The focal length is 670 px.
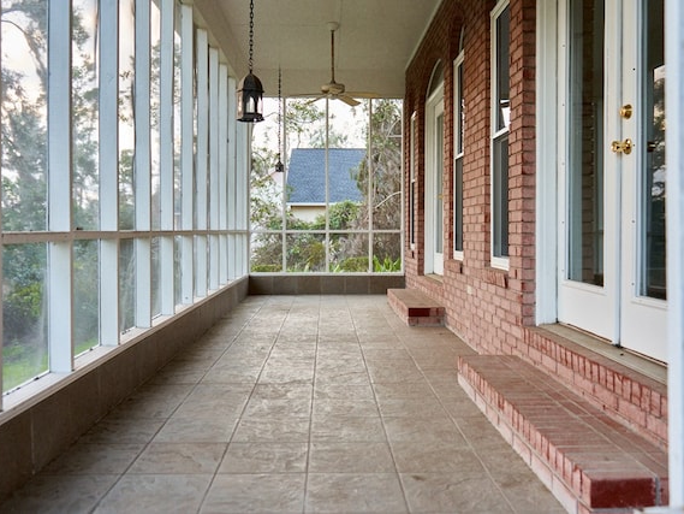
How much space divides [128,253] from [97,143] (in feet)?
2.77

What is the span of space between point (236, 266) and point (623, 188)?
699 cm

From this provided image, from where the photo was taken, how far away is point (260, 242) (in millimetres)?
10644

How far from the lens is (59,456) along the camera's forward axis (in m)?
2.77

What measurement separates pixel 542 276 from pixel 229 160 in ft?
17.9

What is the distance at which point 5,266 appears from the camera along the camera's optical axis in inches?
101

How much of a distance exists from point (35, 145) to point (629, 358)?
2.67 meters

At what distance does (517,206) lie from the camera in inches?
160

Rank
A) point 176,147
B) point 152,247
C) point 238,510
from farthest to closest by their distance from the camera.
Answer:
point 176,147 → point 152,247 → point 238,510

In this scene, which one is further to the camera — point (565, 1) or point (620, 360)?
point (565, 1)

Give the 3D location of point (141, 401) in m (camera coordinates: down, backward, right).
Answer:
(0.79, -3.70, -1.10)

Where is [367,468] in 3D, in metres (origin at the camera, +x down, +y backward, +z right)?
(0.82, -2.62, 0.10)

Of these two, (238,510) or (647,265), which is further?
(647,265)

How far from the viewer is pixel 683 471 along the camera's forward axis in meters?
1.46

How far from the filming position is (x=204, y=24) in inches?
263

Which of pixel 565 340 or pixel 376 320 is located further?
pixel 376 320

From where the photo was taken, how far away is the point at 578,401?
9.64ft

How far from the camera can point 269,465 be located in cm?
267

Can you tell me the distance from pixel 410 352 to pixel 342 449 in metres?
2.36

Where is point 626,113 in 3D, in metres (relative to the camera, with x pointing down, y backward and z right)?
(-0.63, -2.95, 1.25)

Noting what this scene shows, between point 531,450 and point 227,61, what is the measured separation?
6733mm

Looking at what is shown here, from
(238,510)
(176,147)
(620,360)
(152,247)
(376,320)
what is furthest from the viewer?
(376,320)

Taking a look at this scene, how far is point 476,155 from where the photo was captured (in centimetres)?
523
